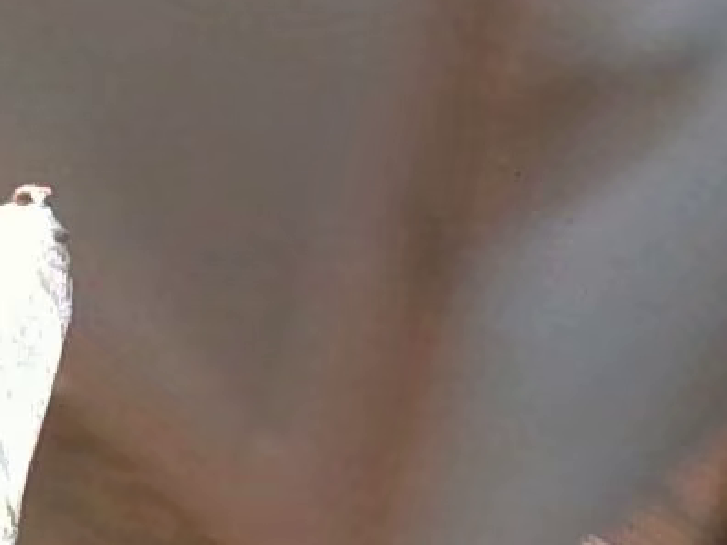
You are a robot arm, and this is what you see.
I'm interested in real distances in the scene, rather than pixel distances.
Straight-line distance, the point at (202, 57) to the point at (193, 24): 1.8 cm.
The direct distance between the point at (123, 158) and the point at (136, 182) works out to 1.1 cm.
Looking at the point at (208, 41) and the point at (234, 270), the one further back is the point at (208, 41).
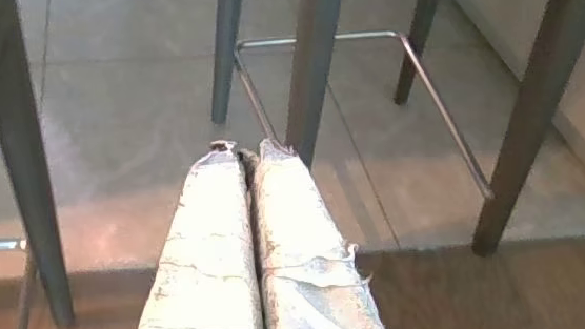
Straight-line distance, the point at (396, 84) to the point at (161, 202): 60.6 cm.
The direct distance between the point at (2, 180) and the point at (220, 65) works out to 44.4 cm.
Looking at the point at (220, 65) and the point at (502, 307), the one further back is the point at (220, 65).
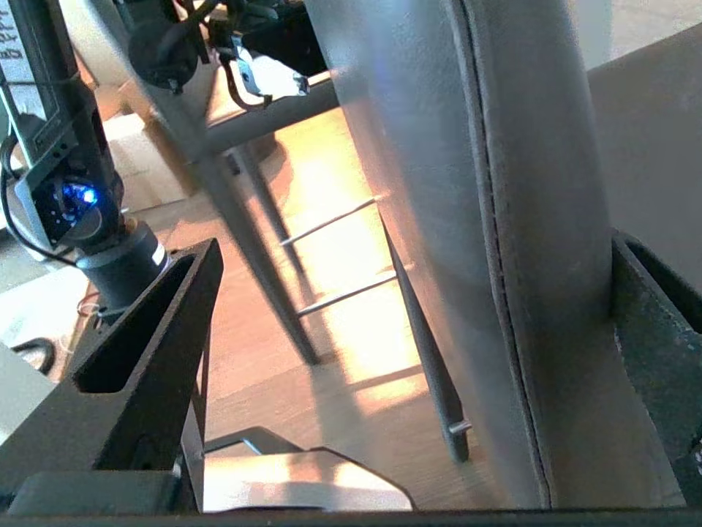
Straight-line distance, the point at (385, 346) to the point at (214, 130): 56.2 cm.
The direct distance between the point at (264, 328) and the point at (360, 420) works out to 41.5 cm.
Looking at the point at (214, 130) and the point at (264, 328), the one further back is the point at (264, 328).
